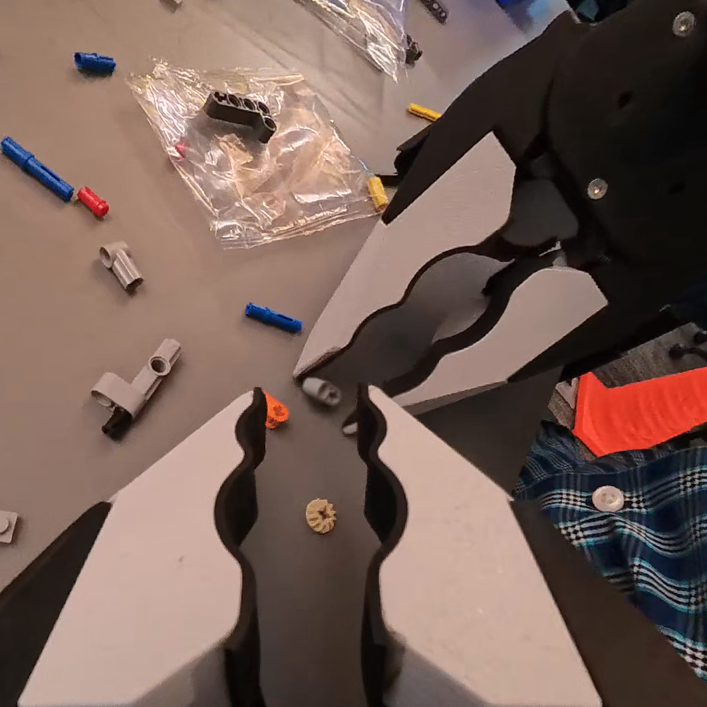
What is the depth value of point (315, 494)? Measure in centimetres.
Estimated at 19.5cm.
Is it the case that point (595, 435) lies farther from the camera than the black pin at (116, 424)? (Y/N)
Y
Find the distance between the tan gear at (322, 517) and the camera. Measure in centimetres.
Its depth is about 19.2cm.
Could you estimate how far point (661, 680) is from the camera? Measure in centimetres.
It's 6.2cm away.
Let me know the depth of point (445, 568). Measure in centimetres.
7.7cm, roughly.
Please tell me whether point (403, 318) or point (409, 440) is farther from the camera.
Point (403, 318) is further.
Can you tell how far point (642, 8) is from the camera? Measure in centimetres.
I'd say 17.1cm.
